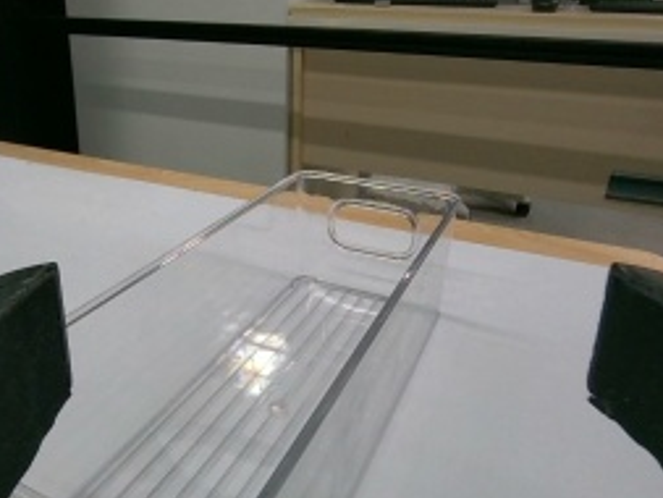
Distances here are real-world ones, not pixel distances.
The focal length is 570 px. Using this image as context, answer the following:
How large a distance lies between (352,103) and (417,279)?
132.1cm

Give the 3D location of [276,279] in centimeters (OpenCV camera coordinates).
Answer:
(-3.3, 1.8, 33.9)

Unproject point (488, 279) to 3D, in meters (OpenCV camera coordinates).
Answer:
(0.103, 0.020, 0.389)

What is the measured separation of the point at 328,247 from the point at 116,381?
0.550 feet

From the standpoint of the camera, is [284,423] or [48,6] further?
[48,6]

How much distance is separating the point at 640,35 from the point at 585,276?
100.9 centimetres

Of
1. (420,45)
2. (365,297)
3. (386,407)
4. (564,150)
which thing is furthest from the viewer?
(564,150)

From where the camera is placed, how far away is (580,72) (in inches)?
50.60

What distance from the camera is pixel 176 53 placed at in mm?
1588

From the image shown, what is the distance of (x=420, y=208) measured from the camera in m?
0.316

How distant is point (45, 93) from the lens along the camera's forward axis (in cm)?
154.4

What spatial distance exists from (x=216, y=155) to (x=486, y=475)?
1543mm

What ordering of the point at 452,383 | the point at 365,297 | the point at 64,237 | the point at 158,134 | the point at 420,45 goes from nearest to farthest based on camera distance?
the point at 452,383 → the point at 365,297 → the point at 64,237 → the point at 420,45 → the point at 158,134

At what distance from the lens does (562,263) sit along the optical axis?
1.367ft

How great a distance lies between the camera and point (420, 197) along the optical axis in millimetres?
316

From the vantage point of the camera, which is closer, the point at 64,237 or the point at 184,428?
the point at 184,428

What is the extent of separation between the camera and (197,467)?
222mm

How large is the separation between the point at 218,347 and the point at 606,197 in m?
1.296

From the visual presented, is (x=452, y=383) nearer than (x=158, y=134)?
Yes

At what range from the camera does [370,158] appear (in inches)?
60.85

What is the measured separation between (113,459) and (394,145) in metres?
1.355

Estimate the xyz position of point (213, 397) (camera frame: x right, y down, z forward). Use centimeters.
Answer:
(-5.5, 6.9, 26.1)

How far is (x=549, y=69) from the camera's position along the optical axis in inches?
51.31
